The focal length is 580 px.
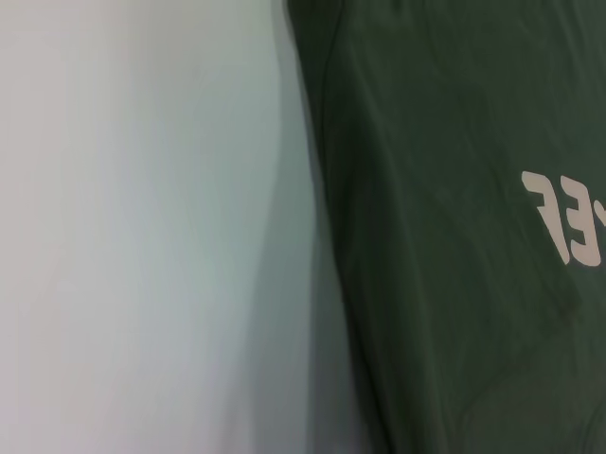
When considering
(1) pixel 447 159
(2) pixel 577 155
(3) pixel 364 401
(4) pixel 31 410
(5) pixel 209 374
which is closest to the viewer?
(4) pixel 31 410

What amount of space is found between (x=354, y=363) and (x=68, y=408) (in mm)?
104

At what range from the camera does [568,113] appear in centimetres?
36.8

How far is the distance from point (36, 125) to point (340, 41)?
125 mm

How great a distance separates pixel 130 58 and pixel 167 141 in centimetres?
2.9

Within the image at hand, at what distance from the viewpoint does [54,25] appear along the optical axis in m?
0.176

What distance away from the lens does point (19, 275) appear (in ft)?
0.503

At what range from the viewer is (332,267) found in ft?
0.728

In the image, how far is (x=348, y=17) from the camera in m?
0.239

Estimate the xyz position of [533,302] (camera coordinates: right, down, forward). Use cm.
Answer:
(11.9, 3.6, 29.2)

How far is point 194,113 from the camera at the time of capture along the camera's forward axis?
199mm

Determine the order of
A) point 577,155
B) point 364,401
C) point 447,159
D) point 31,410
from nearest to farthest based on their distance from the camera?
point 31,410 → point 364,401 → point 447,159 → point 577,155

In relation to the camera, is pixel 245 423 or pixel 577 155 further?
pixel 577 155

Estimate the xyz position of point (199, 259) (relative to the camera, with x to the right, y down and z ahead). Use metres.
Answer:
(-0.032, 0.009, 0.187)

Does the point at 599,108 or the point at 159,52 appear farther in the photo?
the point at 599,108

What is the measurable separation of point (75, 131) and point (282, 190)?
75 millimetres

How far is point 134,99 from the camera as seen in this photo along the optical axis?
0.612 ft

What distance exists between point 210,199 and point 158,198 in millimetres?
19

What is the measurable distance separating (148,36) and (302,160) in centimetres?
7.1

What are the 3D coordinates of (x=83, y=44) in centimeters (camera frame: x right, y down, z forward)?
(-6.6, -5.8, 18.0)

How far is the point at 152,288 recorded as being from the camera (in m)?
0.175

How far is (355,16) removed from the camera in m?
0.248

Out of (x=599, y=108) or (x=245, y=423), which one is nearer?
(x=245, y=423)
